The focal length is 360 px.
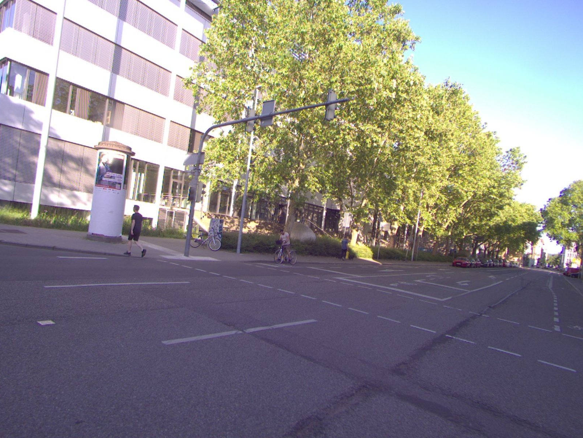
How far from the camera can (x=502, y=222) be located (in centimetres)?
6509

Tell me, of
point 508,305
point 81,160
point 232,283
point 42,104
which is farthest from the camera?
point 81,160

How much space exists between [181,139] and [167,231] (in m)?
10.5

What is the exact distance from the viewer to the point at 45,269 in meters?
7.66

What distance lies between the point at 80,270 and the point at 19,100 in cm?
1915

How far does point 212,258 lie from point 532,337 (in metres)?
11.6

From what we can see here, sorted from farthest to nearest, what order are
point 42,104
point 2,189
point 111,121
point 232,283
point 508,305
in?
1. point 111,121
2. point 42,104
3. point 2,189
4. point 508,305
5. point 232,283

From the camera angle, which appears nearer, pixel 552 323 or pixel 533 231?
pixel 552 323

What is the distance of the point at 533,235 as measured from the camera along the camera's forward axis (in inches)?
3159

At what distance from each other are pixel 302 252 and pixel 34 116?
18858mm

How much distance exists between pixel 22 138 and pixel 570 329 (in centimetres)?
2781

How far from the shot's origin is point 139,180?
2873 centimetres

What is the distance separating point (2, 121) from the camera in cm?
2050

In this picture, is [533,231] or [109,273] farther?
[533,231]

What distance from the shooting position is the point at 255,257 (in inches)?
715

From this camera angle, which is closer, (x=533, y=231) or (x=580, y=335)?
(x=580, y=335)

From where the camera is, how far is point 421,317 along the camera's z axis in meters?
8.45

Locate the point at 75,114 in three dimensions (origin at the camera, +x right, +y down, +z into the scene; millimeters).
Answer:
(-14725, -6833, 23970)

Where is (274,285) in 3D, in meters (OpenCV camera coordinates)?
(-0.48, 1.78, 9.89)

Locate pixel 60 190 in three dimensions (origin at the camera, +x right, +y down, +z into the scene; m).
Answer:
(-15.40, -1.80, 23.26)

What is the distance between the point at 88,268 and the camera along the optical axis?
8516mm

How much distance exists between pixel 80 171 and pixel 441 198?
119ft

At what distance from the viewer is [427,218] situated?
43.7 metres
